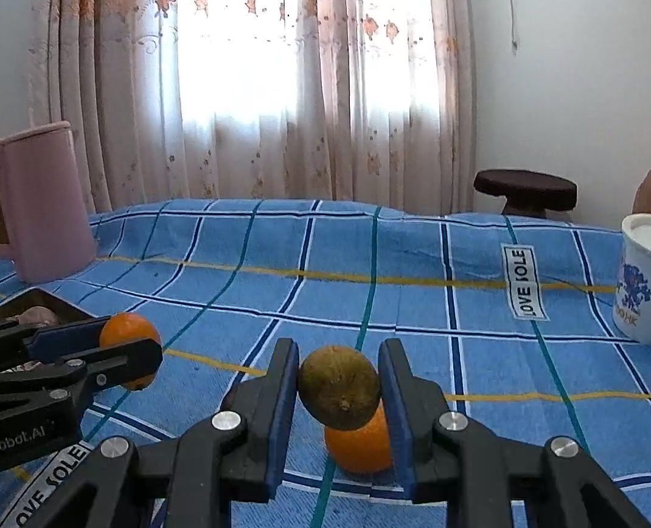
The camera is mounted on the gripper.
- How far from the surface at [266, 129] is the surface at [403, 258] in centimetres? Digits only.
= 110.5
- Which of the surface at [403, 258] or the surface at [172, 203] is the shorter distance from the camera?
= surface at [403, 258]
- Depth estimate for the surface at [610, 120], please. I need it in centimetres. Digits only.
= 162.9
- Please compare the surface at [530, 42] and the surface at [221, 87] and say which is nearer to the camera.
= surface at [221, 87]
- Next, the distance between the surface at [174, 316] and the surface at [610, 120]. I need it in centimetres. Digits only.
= 243.2
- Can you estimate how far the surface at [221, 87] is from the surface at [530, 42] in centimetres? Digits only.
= 197.0
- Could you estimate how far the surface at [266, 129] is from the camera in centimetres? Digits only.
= 132.2
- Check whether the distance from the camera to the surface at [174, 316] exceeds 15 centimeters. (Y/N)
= Y
